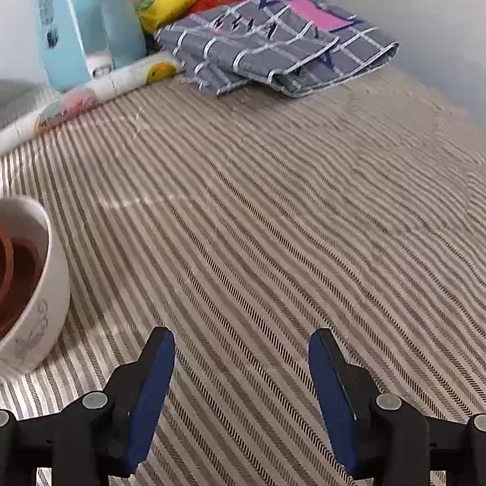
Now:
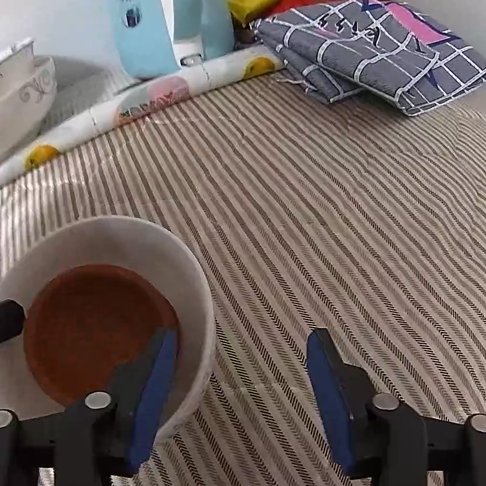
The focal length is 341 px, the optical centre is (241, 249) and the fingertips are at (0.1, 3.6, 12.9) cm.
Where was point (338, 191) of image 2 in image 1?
[208, 168]
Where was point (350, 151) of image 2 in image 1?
[228, 133]
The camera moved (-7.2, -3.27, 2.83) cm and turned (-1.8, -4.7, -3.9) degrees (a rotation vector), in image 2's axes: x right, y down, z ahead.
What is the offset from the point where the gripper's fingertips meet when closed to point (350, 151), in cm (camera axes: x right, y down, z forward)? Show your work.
In image 1: (228, 133)
Lens distortion: too large to triangulate
Depth by eye ≈ 26.8 cm
Right of the camera ≈ 9.1 cm
Down from the camera ≈ -8.3 cm
Offset = (right, down, depth) − fingertips = (9.1, -8.3, 26.8) − (0.1, 3.6, 12.9) = (9.0, -11.9, 13.9) cm
If I closed now, would that point be between the fingertips? no
